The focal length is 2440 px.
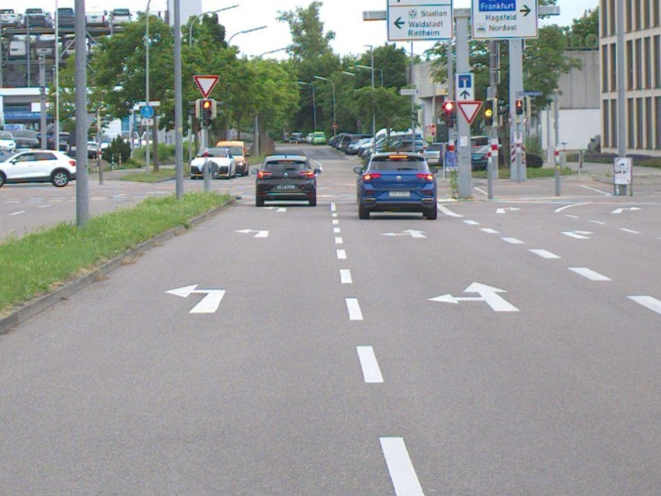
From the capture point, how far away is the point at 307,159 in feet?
224

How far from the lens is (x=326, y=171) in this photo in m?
68.1

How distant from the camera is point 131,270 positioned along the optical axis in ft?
99.6

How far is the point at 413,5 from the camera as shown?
3025 inches

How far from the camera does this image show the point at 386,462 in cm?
1209

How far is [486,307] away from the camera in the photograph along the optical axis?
2413 cm
